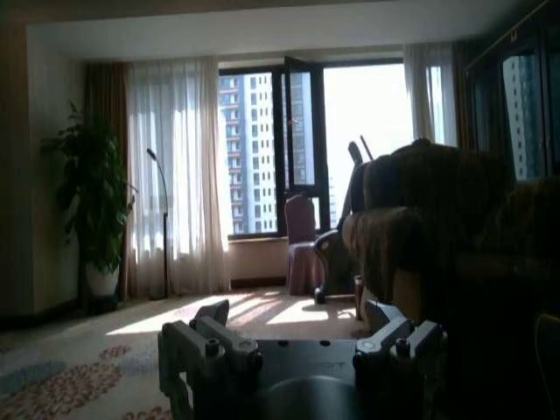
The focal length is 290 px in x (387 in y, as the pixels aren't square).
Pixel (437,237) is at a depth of 1217 millimetres.
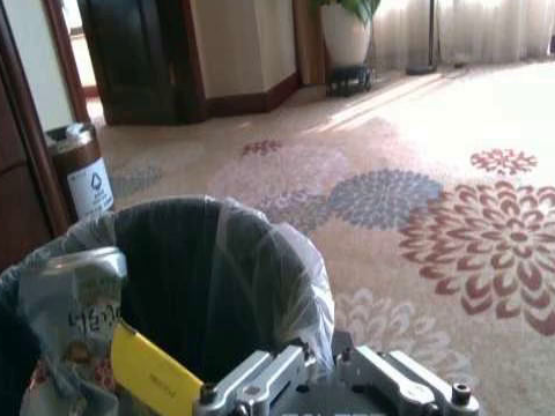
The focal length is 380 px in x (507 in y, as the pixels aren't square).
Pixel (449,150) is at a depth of 1376 millimetres.
